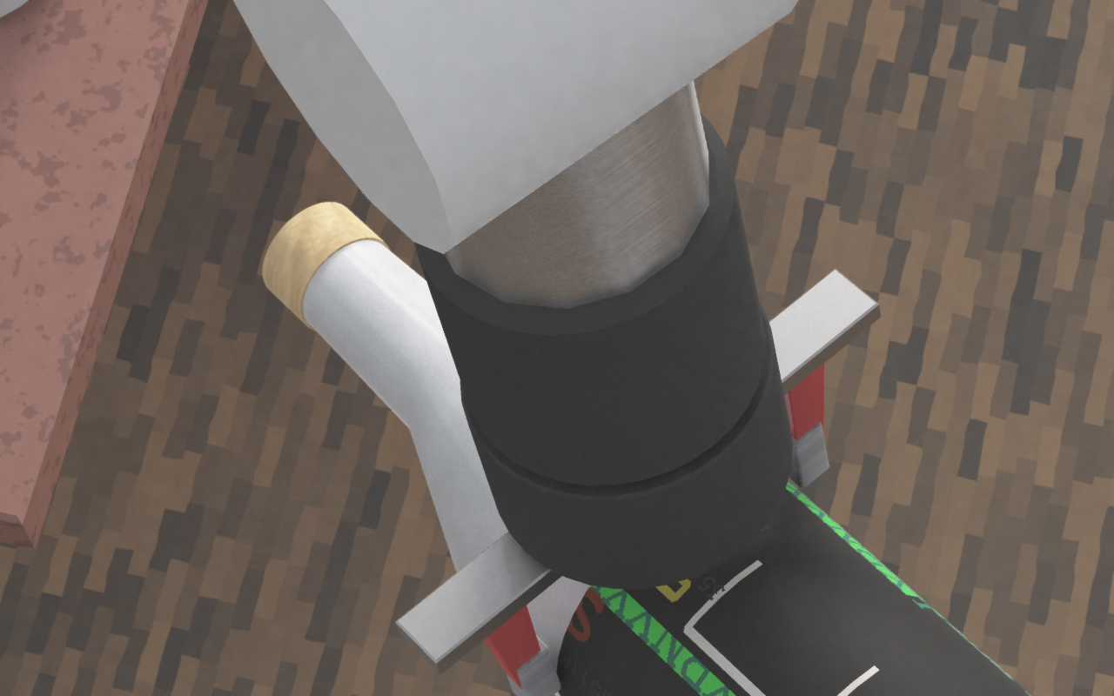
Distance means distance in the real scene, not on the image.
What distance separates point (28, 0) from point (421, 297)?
327mm

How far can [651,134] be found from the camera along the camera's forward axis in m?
0.601

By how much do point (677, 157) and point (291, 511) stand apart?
1.163 meters

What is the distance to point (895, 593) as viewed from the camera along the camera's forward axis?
73.5 centimetres

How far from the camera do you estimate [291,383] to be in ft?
5.861

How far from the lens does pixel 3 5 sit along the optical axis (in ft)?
3.570

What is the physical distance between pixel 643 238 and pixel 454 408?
17.8cm

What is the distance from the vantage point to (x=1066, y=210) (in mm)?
1822

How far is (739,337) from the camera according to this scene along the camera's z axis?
0.662 m

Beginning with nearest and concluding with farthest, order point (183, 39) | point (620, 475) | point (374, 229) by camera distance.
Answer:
point (620, 475), point (183, 39), point (374, 229)

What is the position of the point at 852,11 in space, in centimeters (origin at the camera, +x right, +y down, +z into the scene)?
(17.2, -19.5, 186.9)

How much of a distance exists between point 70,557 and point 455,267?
3.766 feet

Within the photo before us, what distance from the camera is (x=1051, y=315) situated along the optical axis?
1.798 metres

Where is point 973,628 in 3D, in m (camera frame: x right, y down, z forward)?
(0.224, 0.151, 1.732)

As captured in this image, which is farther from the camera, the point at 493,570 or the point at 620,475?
the point at 493,570

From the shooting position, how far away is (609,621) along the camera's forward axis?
0.740 metres

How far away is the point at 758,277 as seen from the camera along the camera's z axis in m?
1.808

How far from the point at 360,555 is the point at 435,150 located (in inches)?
47.57

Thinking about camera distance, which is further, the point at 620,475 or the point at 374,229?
the point at 374,229

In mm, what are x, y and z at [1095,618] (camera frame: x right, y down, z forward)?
(290, 146, 1733)

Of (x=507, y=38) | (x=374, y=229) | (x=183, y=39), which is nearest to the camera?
(x=507, y=38)

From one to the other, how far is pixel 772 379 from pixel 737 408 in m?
0.016

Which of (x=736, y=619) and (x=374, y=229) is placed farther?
(x=374, y=229)
